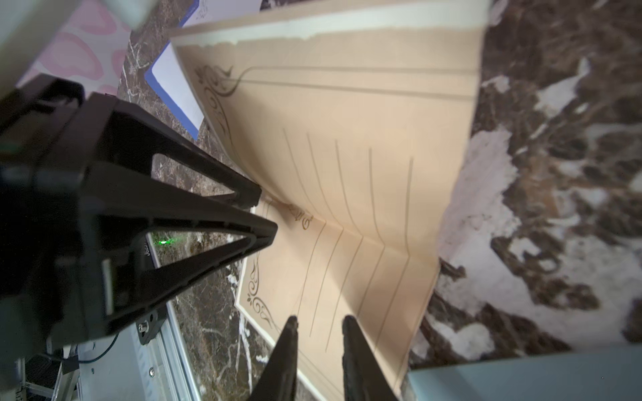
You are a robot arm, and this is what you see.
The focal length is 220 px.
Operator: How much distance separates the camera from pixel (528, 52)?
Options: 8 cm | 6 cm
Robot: 8 cm
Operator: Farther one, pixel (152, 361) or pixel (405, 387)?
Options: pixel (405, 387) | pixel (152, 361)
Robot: pixel (152, 361)
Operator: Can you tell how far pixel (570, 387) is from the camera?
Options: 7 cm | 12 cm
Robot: 7 cm
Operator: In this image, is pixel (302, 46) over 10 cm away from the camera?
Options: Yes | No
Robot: No
